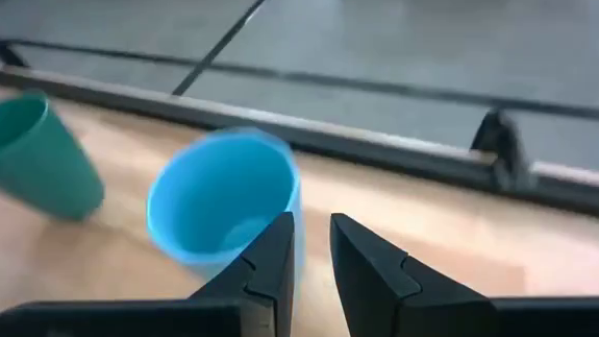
Operator: distance between the surface at [338, 6] and the blue mug @ [221, 208]?
Robot: I'd say 2.24 m.
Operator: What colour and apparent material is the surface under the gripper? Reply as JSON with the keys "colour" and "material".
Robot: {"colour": "light tan", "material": "wood"}
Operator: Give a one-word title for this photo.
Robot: Gripper
Operator: What depth would a depth sensor at the camera report for the blue mug @ [221, 208]?
Robot: Somewhere near 0.25 m.
Operator: Give me the range from the camera to the surface at [85, 31].
Robot: About 2.57 m.
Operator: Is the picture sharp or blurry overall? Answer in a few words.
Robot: Mostly blurry, with sharper gripper fingers
Operator: Is the surface at [338, 6] farther from the camera than the surface at [306, 56], or is it the other way around?
Robot: The surface at [338, 6] is farther.
